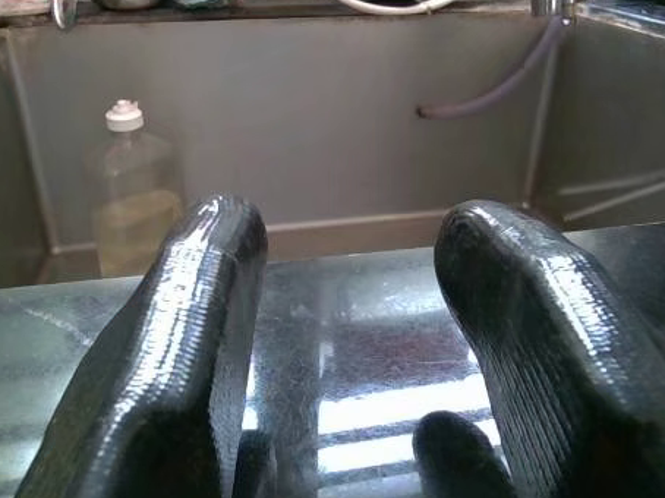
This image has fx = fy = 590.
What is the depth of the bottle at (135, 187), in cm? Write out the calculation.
True span ~ 6.7 cm
Edges: (99, 188), (178, 186)
Span in pixels = sqrt((178 - 99)**2 + (188 - 186)**2) = 79 px
Distance = focal length * true span / span in pixels = 590 * 6.7 / 79 = 50.0 cm
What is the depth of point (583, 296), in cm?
6.6
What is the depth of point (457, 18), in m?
0.56
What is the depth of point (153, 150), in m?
0.50
